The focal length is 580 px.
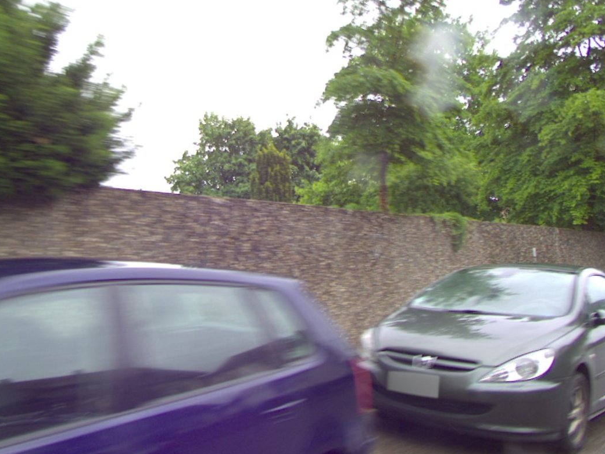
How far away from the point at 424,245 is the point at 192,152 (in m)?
40.8

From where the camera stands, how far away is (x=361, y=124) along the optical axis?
1039cm

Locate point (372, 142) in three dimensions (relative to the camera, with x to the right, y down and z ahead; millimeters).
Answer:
(1254, -1510, 11155)

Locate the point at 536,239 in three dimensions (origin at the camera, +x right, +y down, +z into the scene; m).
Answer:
(5.81, 0.32, 15.85)

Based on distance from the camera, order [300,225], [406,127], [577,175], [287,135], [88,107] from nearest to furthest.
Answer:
1. [88,107]
2. [300,225]
3. [406,127]
4. [577,175]
5. [287,135]

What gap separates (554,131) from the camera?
58.9ft

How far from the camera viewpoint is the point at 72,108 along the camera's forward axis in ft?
17.3

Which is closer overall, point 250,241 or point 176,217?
point 176,217

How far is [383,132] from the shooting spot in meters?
10.1

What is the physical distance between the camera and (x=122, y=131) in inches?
239

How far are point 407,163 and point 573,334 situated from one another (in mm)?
9646

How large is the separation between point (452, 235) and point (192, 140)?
122 feet

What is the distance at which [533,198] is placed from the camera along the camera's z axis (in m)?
18.9

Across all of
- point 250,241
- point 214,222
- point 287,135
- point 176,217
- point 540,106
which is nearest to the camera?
point 176,217

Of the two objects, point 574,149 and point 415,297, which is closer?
point 415,297

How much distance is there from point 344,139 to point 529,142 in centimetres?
1270

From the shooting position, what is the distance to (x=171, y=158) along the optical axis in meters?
48.1

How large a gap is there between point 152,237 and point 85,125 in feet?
5.46

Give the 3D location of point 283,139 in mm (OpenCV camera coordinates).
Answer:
(-1835, -7379, 51355)

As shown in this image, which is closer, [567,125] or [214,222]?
[214,222]

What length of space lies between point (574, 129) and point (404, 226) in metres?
12.2

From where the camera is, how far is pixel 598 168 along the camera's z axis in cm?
1754

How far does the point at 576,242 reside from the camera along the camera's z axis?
18.2m
